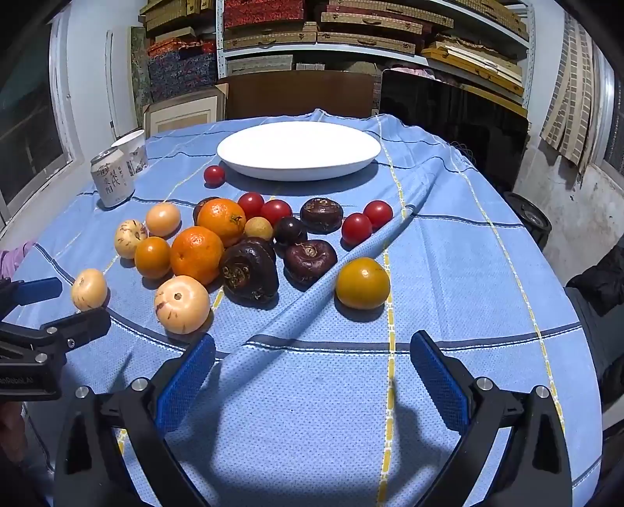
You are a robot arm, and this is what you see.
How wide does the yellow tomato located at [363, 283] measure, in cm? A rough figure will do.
~4 centimetres
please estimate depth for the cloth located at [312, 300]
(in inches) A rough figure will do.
~6 inches
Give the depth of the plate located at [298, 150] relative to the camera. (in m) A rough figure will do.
~0.38 metres
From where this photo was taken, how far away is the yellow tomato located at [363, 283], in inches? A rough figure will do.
~6 inches
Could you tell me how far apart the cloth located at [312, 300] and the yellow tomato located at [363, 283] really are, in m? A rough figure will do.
~0.04 metres
